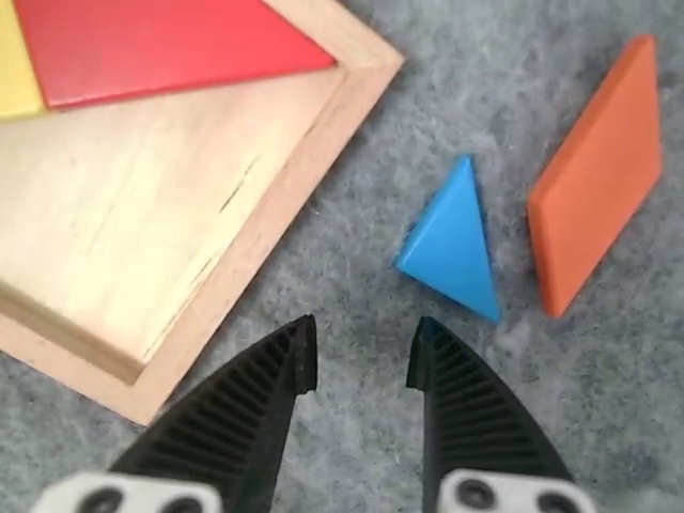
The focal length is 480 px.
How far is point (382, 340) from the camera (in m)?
0.143
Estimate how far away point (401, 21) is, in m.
0.121
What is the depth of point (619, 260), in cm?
14.2
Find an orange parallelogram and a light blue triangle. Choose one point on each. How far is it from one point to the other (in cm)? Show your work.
Orange parallelogram: pixel (597, 176), depth ~ 12.4 cm
Light blue triangle: pixel (454, 244), depth ~ 12.8 cm
Difference across the image ~ 4.0 cm
Depth difference = 12.8 - 12.4 = 0.4 cm
Straight-line distance = sqrt(difference across the image**2 + depth difference**2) = sqrt(4.0**2 + 0.4**2) = 4.0 cm
